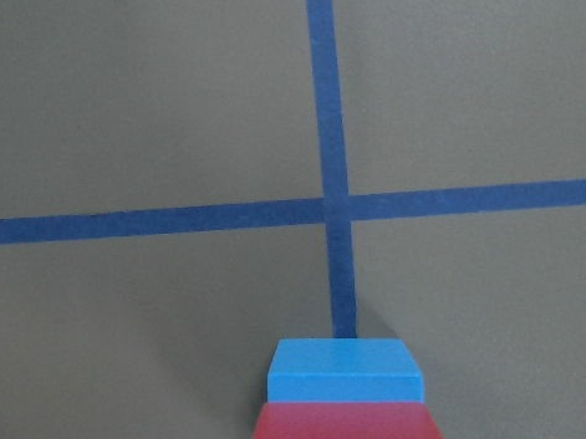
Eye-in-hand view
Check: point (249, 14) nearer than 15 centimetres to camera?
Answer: no
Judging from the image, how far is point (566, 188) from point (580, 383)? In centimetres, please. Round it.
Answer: Around 8 centimetres.
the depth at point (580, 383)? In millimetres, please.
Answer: I'd estimate 222 millimetres.
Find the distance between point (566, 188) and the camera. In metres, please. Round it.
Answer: About 0.22 metres.
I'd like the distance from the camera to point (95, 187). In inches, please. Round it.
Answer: Looks like 9 inches.
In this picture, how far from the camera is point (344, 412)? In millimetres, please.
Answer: Looks like 167 millimetres.
